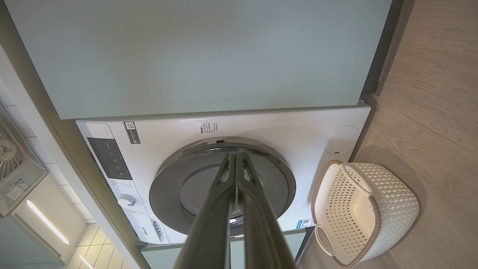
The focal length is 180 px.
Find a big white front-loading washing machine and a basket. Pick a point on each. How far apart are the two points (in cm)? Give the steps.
Big white front-loading washing machine: at (160, 153), depth: about 50.5 cm
Basket: at (366, 207), depth: about 58.3 cm
Offset across the image: about 66.4 cm
Depth offset = 58.3 - 50.5 = 7.8 cm
Total distance = sqrt(offset across the image^2 + depth offset^2) = sqrt(66.4^2 + 7.8^2) = 66.9 cm
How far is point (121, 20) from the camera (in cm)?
33.6
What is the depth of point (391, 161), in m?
0.49
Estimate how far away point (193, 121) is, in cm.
46.5
